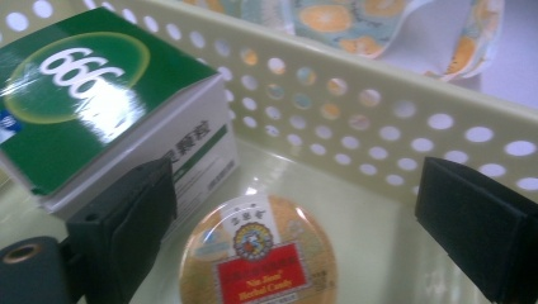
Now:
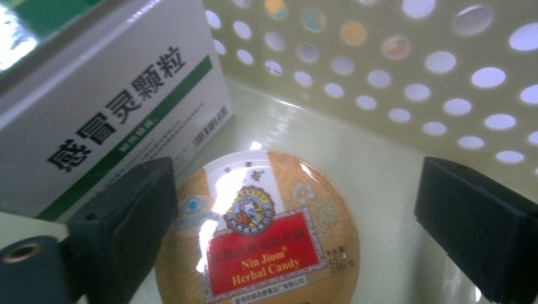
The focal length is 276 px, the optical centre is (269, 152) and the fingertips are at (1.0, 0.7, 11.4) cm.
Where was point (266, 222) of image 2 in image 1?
[266, 250]
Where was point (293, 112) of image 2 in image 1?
[286, 164]
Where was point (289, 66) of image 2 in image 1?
[284, 130]
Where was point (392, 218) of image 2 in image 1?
[368, 252]
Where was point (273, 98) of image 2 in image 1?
[270, 153]
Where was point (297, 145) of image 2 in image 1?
[289, 190]
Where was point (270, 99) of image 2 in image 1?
[268, 154]
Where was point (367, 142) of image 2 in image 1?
[345, 190]
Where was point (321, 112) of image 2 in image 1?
[308, 165]
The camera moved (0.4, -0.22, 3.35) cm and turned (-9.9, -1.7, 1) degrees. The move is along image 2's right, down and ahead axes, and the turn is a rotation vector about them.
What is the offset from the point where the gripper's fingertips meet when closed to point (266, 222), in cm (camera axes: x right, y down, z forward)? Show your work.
In image 1: (266, 250)
Lens distortion: small
Corrected for the turn = (266, 250) rotated by (9.9, 1.7, -1) degrees = (275, 199)
Parallax in y = 199 − 222 = -23 px
Pixels from centre = 199 − 152 = 47 px
Depth = (focal length × move down − pixels from centre × move ahead) ÷ parallax = (276 × (-0.22) − 47 × 3.35) ÷ (-23) = (-60.72 − 157.45) ÷ (-23) = -218.17 ÷ (-23) = 9.5 cm
Right of the camera = (x − centre x) × depth ÷ focal length = (266 − 269) × 9.5 ÷ 276 = -0.1 cm
Down from the camera = (y − centre y) × depth ÷ focal length = (222 − 152) × 9.5 ÷ 276 = 2.4 cm
Offset = (right, down, depth) − fingertips = (-0.1, 2.4, 9.5) − (1.0, 0.7, 11.4) = (-1.1, 1.7, -1.9) cm
If I closed now, would that point be between the fingertips? maybe
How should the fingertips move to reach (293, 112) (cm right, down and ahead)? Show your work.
In image 1: (286, 164)
Lens distortion: small
Corrected for the turn = (286, 164) rotated by (9.9, 1.7, -1) degrees = (294, 116)
Parallax in y = 116 − 112 = 4 px, too small to triangulate
Depth ≈ 14.3 cm
Right of the camera = (x − centre x) × depth ÷ focal length = (293 − 269) × 14.3 ÷ 276 = 1.2 cm
Down from the camera = (y − centre y) × depth ÷ focal length = (112 − 152) × 14.3 ÷ 276 = -2.1 cm
Offset = (right, down, depth) − fingertips = (1.2, -2.1, 14.3) − (1.0, 0.7, 11.4) = (0.2, -2.8, 2.9) cm
If I closed now, would that point be between the fingertips? no
